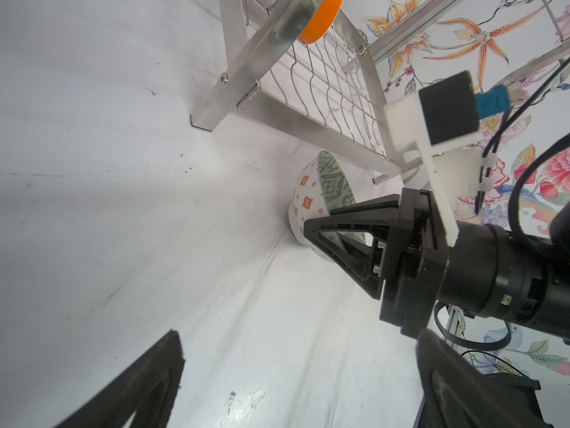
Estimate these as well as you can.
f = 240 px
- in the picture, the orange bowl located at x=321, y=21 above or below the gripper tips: above
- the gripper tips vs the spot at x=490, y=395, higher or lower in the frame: higher
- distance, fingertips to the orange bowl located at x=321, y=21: 34 centimeters
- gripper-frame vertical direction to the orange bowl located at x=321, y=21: up
